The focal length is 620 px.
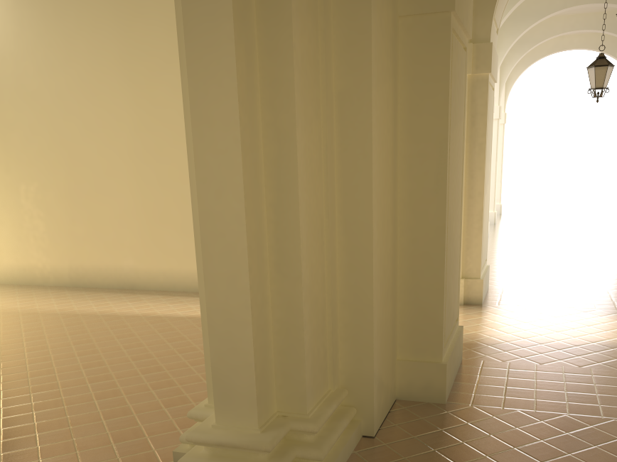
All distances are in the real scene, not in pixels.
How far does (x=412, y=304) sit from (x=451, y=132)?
164 centimetres

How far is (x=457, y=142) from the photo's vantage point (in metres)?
6.47

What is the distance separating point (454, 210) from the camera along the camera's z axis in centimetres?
647

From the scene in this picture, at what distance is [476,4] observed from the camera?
9866 mm

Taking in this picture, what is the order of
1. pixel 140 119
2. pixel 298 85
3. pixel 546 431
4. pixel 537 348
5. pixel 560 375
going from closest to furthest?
pixel 298 85 < pixel 546 431 < pixel 560 375 < pixel 537 348 < pixel 140 119

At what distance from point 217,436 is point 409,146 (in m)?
3.16

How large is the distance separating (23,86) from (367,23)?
9.94m

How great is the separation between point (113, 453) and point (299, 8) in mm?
3802

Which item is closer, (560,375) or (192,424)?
(192,424)

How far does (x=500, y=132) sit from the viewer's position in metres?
25.8

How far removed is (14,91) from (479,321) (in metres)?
9.94

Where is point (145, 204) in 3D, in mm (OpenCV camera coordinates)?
(-3119, -479, 12208)

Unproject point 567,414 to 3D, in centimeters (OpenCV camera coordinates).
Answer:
(244, 172, 563)

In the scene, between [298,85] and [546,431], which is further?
[546,431]

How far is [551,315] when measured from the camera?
936cm

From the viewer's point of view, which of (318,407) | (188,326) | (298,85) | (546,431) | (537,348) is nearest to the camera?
(298,85)

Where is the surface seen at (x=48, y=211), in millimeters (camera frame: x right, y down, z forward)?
(-5289, -365, 13000)

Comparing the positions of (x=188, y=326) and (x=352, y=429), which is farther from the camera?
(x=188, y=326)

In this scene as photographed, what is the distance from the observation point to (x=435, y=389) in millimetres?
6019

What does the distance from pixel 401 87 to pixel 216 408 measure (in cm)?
331

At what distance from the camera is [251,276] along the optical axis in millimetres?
4311

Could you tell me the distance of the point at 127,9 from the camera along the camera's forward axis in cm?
1183

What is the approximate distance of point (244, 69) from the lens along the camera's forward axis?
425cm
